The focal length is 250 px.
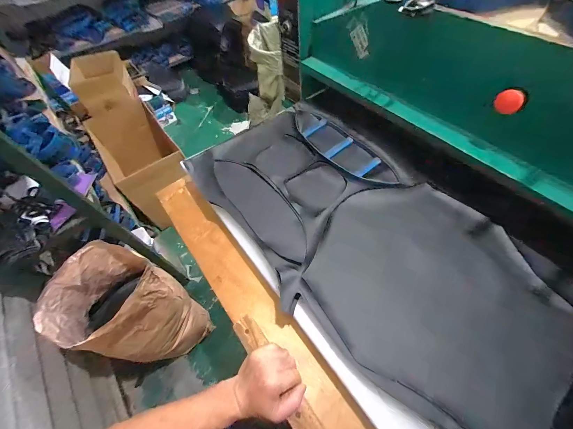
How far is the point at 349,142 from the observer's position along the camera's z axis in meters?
0.65

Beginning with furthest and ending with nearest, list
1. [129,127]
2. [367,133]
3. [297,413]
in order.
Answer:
[129,127] > [367,133] > [297,413]

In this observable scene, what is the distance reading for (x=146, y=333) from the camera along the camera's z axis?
3.204 feet

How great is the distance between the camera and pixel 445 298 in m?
0.47

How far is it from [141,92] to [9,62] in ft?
3.36

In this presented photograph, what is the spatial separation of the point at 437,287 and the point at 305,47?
0.70m

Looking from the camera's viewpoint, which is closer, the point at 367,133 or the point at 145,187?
the point at 367,133

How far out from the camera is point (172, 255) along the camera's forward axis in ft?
5.43

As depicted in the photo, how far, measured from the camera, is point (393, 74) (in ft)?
1.82

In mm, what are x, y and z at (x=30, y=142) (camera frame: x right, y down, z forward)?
(-975, -275, 948)

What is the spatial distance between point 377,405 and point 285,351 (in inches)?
6.77

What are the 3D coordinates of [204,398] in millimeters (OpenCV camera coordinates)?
(-128, 289, 390)

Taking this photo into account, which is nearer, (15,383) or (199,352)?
(15,383)

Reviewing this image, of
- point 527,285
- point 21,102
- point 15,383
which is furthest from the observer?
point 21,102

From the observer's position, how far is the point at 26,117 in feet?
3.32

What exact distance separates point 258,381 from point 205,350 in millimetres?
1205

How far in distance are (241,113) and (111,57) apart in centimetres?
112.4

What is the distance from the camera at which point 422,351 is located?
465mm

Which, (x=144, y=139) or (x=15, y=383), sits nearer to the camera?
(x=15, y=383)

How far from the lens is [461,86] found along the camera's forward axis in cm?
48.2

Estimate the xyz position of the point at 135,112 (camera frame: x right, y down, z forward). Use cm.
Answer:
(-113.3, -76.7, 187.3)

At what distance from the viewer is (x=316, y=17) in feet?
2.17

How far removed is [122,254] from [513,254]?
1280mm
